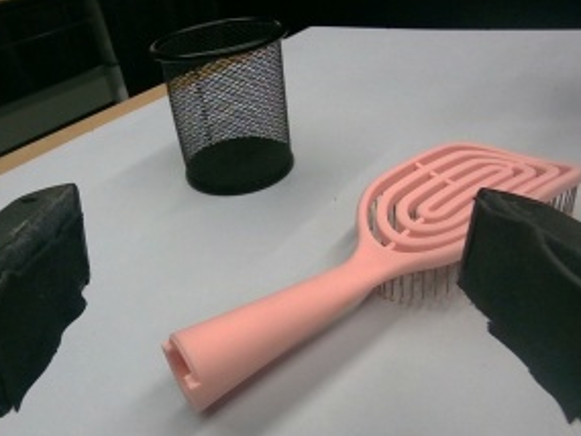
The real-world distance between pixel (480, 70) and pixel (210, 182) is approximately 12.2 inches.
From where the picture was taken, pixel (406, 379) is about 7.2 inches away.
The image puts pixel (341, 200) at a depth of 11.6 inches.
